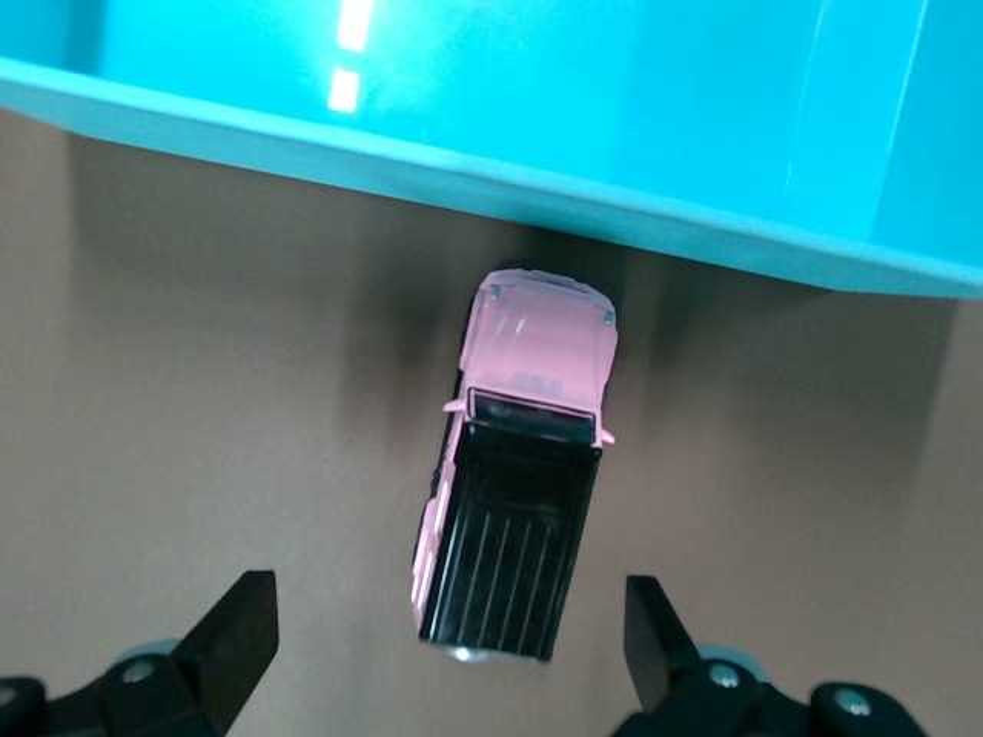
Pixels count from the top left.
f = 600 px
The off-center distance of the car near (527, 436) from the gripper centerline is 0.021 m right.
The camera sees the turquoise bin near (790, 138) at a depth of 0.224 m.
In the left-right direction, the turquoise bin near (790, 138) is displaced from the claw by 0.124 m right.
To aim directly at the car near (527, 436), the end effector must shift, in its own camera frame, up.
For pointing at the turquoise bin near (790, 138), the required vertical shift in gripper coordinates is up.
